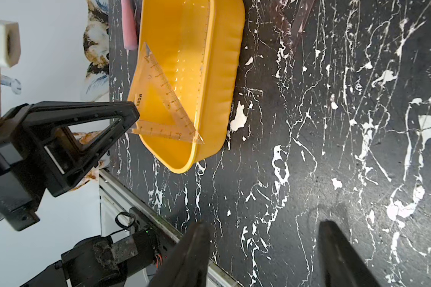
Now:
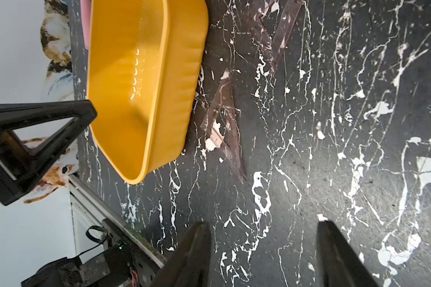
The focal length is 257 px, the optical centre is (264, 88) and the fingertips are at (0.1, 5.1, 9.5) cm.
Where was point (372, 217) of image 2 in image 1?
[381, 175]
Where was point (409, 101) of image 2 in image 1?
[410, 67]
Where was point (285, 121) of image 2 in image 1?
[302, 96]
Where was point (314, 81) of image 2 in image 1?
[328, 58]
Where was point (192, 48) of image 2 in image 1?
[233, 38]
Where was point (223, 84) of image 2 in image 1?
[248, 69]
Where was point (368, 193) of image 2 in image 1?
[376, 154]
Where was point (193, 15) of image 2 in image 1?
[234, 8]
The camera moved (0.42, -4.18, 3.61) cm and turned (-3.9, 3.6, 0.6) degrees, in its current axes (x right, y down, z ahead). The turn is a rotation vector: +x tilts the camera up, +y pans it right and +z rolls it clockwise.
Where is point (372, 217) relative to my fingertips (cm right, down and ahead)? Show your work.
Match in image 1: (381, 175)
Lens distortion: small
Corrected for the turn = (381, 175) rotated by (3.9, -3.6, -0.6) degrees = (361, 153)
Parallax in y = 153 - 217 = -64 px
Pixels from centre = 153 - 88 = 65 px
Depth = (focal length × move down - pixels from centre × move ahead) / parallax = (257 × (-4.18) - 65 × 3.61) / (-64) = (-1074.26 - 234.65) / (-64) = -1308.91 / (-64) = 20.5 cm
Right of the camera ≈ 8.7 cm
Down from the camera ≈ 9.6 cm
Offset = (right, down, depth) - fingertips = (8.7, 9.6, 20.5) - (0.1, 5.1, 9.5) = (8.6, 4.5, 11.0) cm
Would closing now pinch that exact spot? no
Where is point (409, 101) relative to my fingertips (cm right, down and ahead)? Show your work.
Match in image 1: (410, 67)
Lens distortion: small
Corrected for the turn = (410, 67) rotated by (3.9, -3.6, -0.6) degrees = (390, 49)
Parallax in y = 49 - 101 = -52 px
Pixels from centre = 49 - 88 = -39 px
Depth = (focal length × move down - pixels from centre × move ahead) / parallax = (257 × (-4.18) - (-39) × 3.61) / (-52) = (-1074.26 - (-140.79)) / (-52) = -933.47 / (-52) = 18.0 cm
Right of the camera = (x - centre x) × depth / focal length = (409 - 264) × 18.0 / 257 = 10.2 cm
Down from the camera = (y - centre y) × depth / focal length = (101 - 88) × 18.0 / 257 = 0.9 cm
Offset = (right, down, depth) - fingertips = (10.2, 0.9, 18.0) - (0.1, 5.1, 9.5) = (10.1, -4.2, 8.5) cm
Would closing now pinch that exact spot? no
